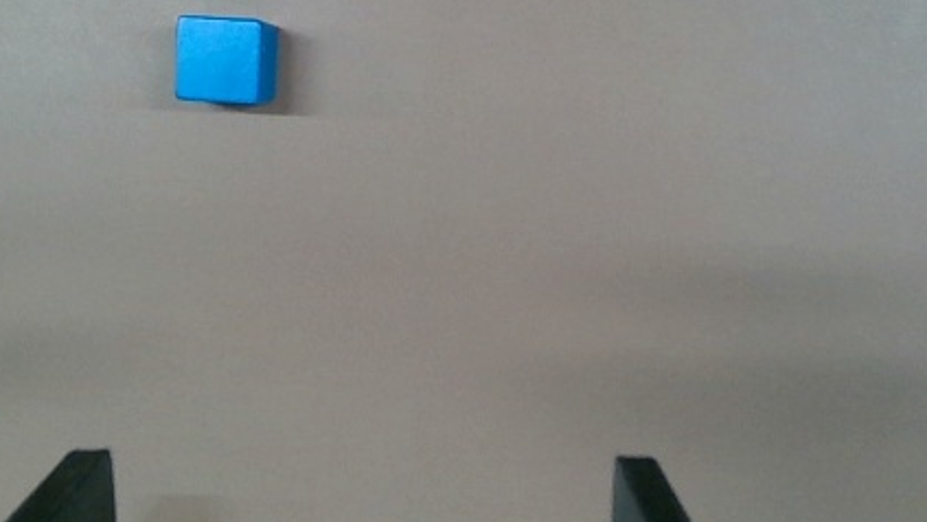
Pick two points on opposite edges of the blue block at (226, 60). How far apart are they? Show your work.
Actual span ≈ 4.9 cm
Endpoints: (225, 104), (228, 18)
Span in pixels = √((228 − 225)² + (104 − 18)²) = 86 px
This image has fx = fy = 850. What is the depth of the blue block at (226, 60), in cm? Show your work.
Distance = focal length × actual span / span in pixels = 850 × 4.9 / 86 = 48.4 cm
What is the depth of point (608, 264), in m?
0.55
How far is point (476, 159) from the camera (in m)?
0.54
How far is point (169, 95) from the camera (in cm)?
54.4
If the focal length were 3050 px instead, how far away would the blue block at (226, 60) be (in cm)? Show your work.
Distance = focal length × actual span / span in pixels = 3050 × 4.9 / 86 = 173.8 cm
